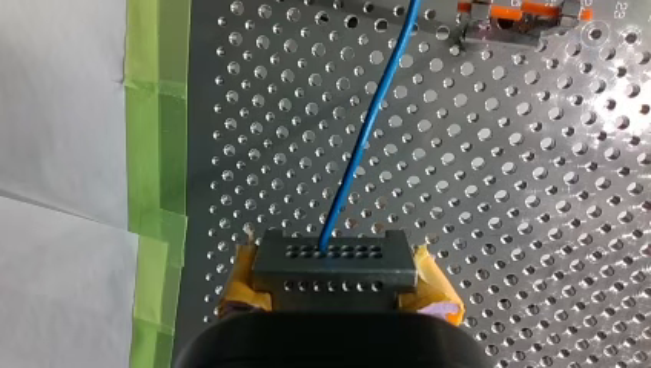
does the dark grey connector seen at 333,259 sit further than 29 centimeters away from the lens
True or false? False.
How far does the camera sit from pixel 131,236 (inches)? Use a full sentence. Measured from the camera, pixel 131,236 is 15.3 inches away.
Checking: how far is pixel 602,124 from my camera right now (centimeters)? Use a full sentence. Pixel 602,124 has a depth from the camera of 29.6 centimeters.
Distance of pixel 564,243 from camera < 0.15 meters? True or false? False.
